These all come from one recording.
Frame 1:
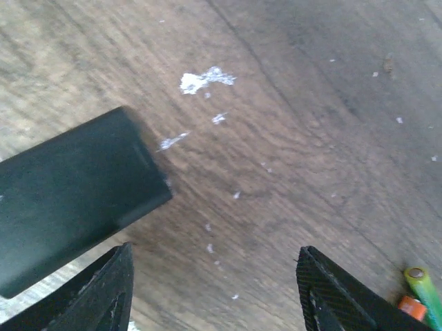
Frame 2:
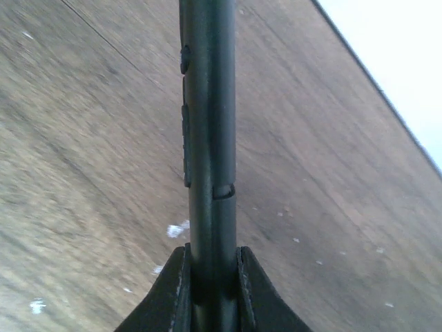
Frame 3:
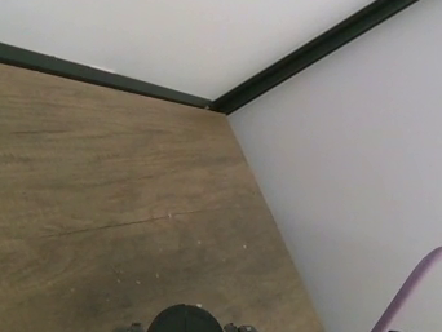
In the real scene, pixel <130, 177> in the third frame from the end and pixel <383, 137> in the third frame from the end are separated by 12 centimeters, point to point.
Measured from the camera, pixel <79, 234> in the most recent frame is 43 centimeters away.
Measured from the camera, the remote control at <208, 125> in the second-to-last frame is 7 centimeters away.
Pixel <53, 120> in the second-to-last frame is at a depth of 16 centimeters.
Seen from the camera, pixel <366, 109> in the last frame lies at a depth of 84 centimeters.
